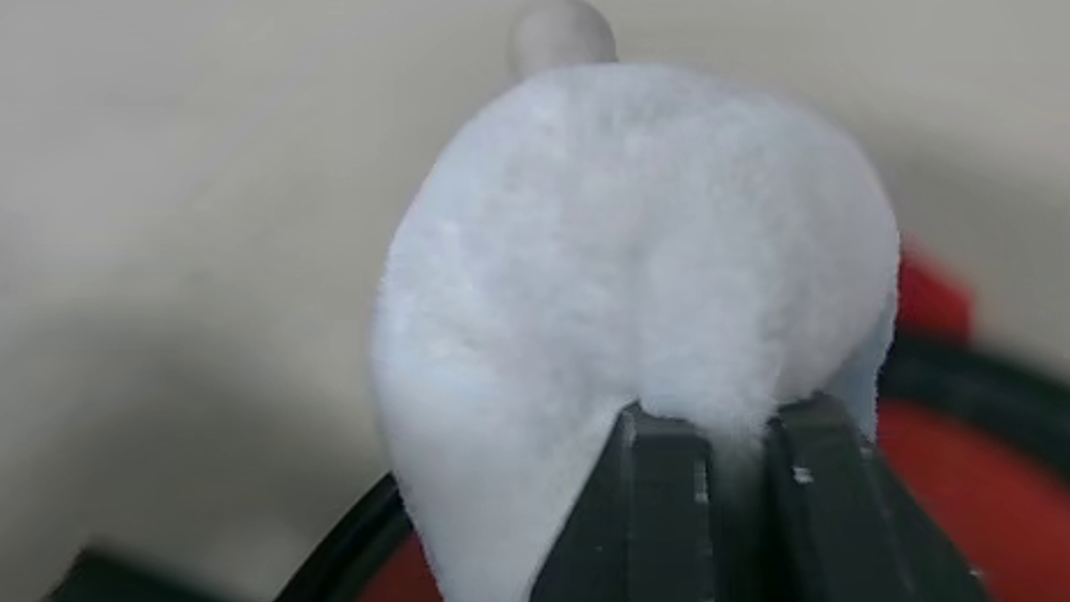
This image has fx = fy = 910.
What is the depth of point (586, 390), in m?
0.091
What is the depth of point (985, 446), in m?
0.143
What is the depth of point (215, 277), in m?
0.223
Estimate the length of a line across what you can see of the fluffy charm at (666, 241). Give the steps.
Physical size ≈ 6.1 cm
Edge pixels: (386, 436), (834, 126)
Apparent size = √((834 - 386)² + (436 - 126)²) = 545 px
